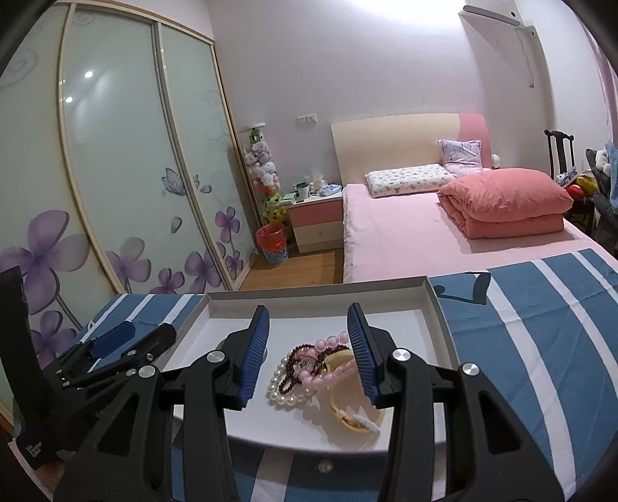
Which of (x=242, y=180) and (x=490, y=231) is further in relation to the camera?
(x=242, y=180)

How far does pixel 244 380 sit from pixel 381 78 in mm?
2260

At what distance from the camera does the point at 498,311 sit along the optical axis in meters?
0.222

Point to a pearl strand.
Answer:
[282, 401]

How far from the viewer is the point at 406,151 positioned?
1.799 m

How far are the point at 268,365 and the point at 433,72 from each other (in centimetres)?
241.4

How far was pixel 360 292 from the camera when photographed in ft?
0.988

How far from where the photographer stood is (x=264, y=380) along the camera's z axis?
0.231 m

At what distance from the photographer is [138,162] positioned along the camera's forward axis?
3.199 feet

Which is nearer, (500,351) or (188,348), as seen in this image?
(500,351)

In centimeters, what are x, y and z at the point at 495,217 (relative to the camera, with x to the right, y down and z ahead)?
(80.7, -14.1, 79.0)

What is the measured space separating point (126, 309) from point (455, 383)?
607 mm

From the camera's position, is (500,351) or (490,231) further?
(490,231)

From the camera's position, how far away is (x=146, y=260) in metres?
1.016

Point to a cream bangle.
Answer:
[350,415]

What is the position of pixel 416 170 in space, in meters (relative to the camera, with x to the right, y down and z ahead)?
(0.852, -0.632, 1.670)

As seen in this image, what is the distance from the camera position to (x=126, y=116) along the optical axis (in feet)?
2.746

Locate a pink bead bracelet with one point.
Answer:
[328,371]

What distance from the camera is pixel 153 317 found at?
378mm

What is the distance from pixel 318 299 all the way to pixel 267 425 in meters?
0.175
